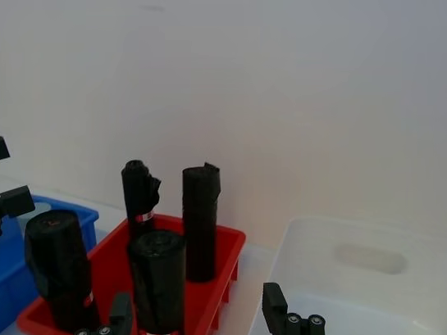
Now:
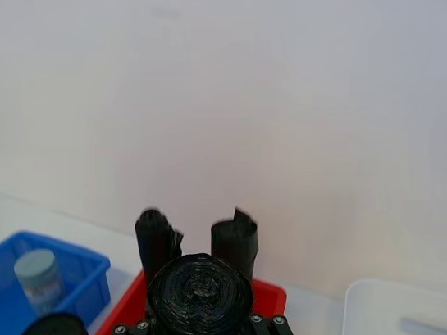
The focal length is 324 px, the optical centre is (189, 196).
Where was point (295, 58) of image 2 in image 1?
[252, 43]
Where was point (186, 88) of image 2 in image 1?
[168, 69]
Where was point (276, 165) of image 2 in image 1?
[240, 133]
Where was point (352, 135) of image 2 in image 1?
[296, 104]
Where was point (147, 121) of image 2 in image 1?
[136, 100]
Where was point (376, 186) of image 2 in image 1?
[317, 146]
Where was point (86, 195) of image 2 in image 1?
[80, 171]
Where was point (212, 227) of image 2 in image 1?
[184, 170]
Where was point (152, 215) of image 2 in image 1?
[136, 163]
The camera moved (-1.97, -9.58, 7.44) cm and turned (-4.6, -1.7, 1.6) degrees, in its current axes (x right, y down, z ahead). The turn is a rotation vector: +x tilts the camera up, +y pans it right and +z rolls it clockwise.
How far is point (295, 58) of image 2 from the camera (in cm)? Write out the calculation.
Match in image 1: (252, 43)
Lens distortion: small
With the camera's turn undone = (252, 43) rotated by (4.6, 1.7, -1.6) degrees = (260, 7)
Shift in y = 7 - 58 = -51 px
Pixels from centre = 7 - 196 = -189 px
Depth = (focal length * move down - pixels from centre * move ahead) / shift = (324 * (-9.58) - (-189) * 7.44) / (-51) = (-3103.92 - (-1406.16)) / (-51) = -1697.76 / (-51) = 33.3 cm
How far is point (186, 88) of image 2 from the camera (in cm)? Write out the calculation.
Match in image 1: (168, 69)
Lens distortion: small
With the camera's turn undone = (168, 69) rotated by (4.6, 1.7, -1.6) degrees = (173, 39)
Shift in y = 39 - 88 = -49 px
Pixels from centre = 39 - 196 = -157 px
Depth = (focal length * move down - pixels from centre * move ahead) / shift = (324 * (-9.58) - (-157) * 7.44) / (-49) = (-3103.92 - (-1168.08)) / (-49) = -1935.84 / (-49) = 39.5 cm
